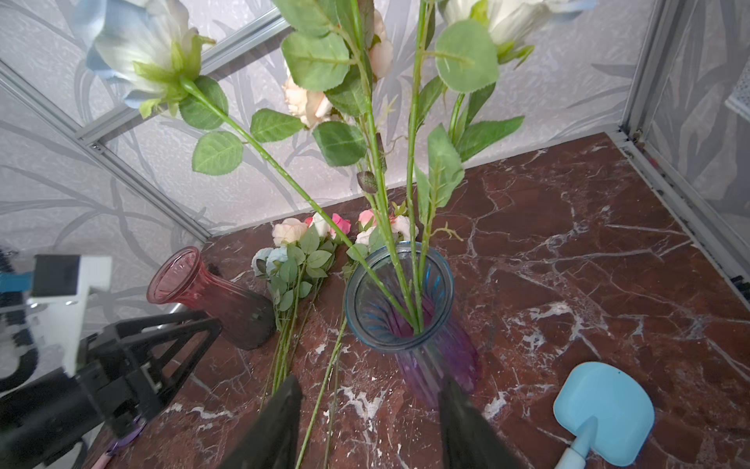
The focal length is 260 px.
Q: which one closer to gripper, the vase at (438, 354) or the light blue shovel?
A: The vase.
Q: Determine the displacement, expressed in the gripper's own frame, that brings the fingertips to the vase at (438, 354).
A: 7.7 cm right / 13.3 cm down / 12.7 cm forward.
